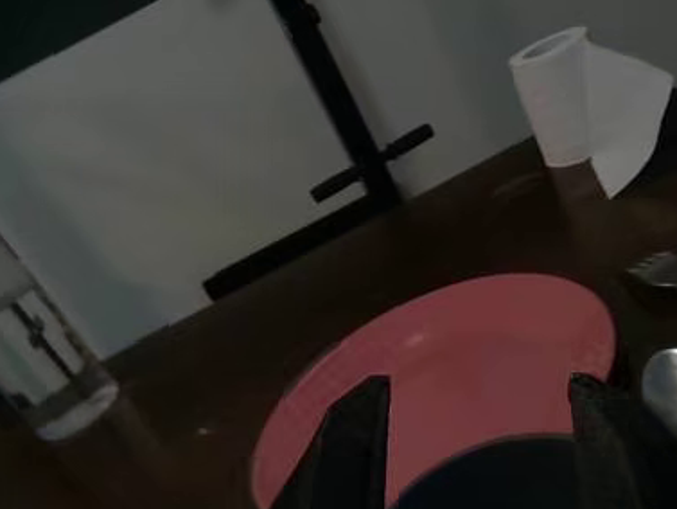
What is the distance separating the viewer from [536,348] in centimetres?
38.3

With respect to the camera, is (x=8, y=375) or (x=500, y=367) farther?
(x=8, y=375)

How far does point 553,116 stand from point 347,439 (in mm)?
554

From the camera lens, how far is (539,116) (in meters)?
0.606

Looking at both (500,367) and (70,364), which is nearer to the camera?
(500,367)

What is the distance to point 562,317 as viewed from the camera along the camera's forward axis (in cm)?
38.4

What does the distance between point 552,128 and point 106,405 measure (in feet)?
1.444

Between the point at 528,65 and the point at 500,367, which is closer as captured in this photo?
the point at 500,367

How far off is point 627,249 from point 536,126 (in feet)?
0.679

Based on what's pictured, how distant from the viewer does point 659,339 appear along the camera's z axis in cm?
34.0

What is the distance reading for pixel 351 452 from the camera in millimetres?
85

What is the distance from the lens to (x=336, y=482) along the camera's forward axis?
0.260 feet

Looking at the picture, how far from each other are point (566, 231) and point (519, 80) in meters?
0.163

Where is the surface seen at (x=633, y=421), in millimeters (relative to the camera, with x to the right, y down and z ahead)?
(36, 20, 86)

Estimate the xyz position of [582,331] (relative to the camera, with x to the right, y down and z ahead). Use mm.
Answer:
(124, 39, 363)

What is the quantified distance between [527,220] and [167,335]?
0.367 metres

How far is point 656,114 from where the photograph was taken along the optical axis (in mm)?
488

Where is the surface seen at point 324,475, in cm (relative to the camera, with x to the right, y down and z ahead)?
(-0.2, 2.4, 8.0)

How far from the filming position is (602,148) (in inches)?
22.16

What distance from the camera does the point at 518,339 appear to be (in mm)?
400
